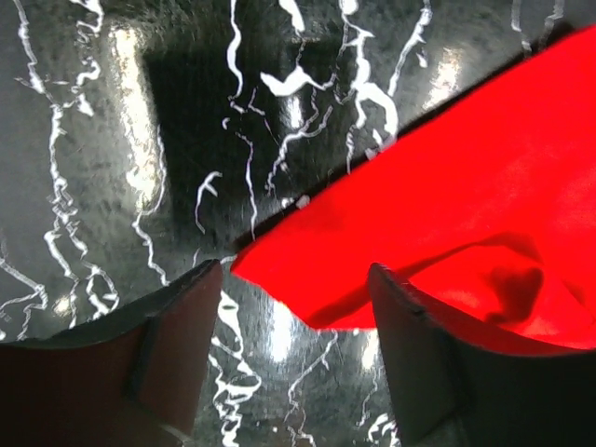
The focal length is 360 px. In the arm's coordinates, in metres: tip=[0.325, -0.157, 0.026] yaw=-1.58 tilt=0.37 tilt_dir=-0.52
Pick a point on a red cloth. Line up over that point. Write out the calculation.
Red cloth: at (477, 207)
Spot straight below the gripper: (290, 257)
Error right in the picture ~ 0.081 m
Error up in the picture ~ 0.021 m
Picture right, in the arm's axes = (cos(yaw), sin(yaw)) = (cos(-1.58), sin(-1.58)) = (-0.009, -1.000)
Picture up, in the arm's axes = (-sin(yaw), cos(yaw)) = (1.000, -0.009)
Move = error right * picture right + error up * picture up = 0.081 * (-0.009, -1.000) + 0.021 * (1.000, -0.009) = (0.020, -0.081) m
New position = tip + move = (0.325, -0.157) + (0.020, -0.081) = (0.345, -0.238) m
Length of the move = sqrt(0.020**2 + (-0.081)**2) = 0.083 m
Lined up already (within 0.02 m)? 0.083 >= 0.02, so no
